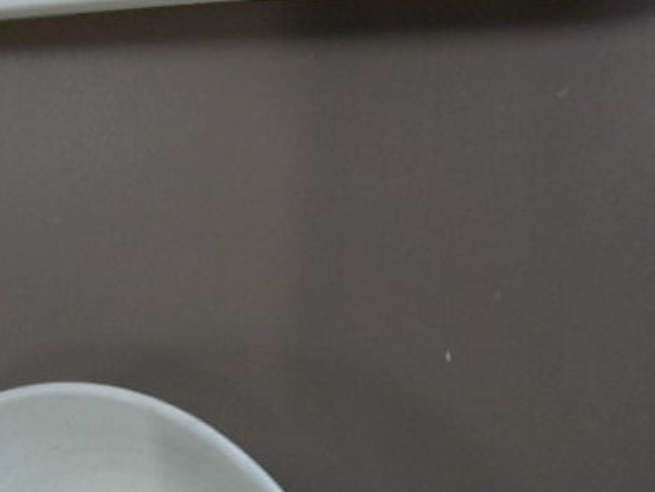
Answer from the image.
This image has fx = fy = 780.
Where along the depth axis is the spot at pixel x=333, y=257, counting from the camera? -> 8.8 inches
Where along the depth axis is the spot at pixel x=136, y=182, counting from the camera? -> 10.2 inches
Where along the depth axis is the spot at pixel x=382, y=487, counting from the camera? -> 8.0 inches
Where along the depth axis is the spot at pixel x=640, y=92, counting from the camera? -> 8.0 inches
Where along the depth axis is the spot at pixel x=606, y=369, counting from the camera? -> 7.4 inches
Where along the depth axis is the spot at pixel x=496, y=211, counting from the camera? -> 8.3 inches
